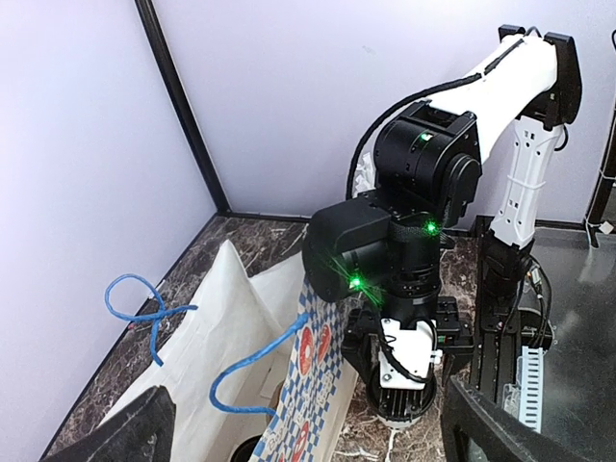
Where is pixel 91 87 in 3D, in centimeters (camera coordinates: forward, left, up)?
(56.7, 44.8, 31.3)

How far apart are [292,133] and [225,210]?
1.207 ft

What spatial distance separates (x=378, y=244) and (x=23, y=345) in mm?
672

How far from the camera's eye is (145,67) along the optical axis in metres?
0.688

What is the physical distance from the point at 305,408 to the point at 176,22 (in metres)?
0.834

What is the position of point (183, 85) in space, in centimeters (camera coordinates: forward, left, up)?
(78.1, 30.9, 39.0)

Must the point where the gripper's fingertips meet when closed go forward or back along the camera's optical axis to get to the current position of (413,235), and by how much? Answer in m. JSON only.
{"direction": "forward", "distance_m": 0.152}

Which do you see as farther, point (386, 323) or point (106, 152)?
point (106, 152)

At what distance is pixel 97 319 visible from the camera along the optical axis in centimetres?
63.1

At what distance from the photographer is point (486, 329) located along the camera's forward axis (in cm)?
48.6

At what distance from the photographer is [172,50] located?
2.353 feet

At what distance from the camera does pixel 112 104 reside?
24.51 inches

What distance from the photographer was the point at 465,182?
0.223m

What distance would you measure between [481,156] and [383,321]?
6.75 inches

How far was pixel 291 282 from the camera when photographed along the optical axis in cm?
36.5

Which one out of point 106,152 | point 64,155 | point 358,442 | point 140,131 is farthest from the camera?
point 140,131

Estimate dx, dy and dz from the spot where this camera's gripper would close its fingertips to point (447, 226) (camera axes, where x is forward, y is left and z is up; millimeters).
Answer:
(151, -114, 58)

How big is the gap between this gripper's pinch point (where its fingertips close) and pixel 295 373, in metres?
0.181

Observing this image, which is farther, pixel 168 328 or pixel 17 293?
pixel 168 328

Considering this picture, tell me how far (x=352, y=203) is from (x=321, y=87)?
0.488 metres

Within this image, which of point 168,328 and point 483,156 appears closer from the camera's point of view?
point 483,156

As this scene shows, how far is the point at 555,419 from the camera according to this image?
0.334 m

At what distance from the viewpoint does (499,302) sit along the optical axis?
510 mm

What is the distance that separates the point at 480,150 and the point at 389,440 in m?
0.404

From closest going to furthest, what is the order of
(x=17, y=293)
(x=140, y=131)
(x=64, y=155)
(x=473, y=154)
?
(x=473, y=154)
(x=17, y=293)
(x=64, y=155)
(x=140, y=131)

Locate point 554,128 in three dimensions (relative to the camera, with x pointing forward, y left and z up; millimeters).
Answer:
(312, -317, 129)

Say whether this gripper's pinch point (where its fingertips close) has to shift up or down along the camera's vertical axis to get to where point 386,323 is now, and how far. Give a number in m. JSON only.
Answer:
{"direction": "down", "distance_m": 0.030}
